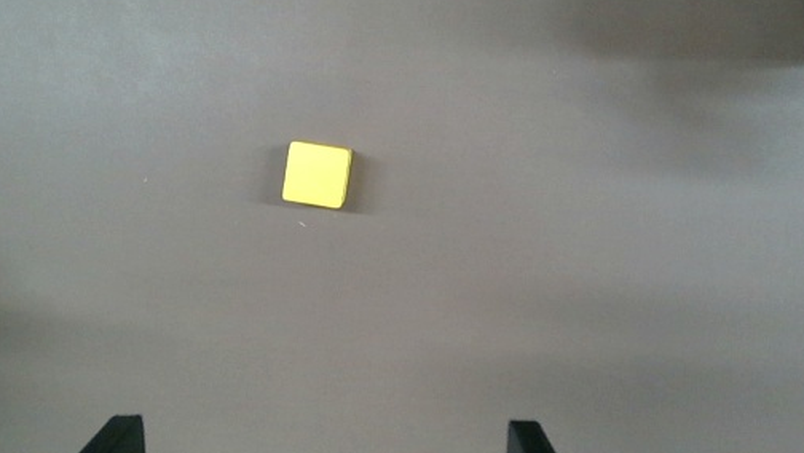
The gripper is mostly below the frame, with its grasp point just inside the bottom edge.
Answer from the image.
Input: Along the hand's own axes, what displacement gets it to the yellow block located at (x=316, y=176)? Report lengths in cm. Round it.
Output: Move the gripper 3 cm left, 5 cm up and 36 cm forward.
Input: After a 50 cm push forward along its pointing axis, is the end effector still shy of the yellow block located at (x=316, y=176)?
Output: no
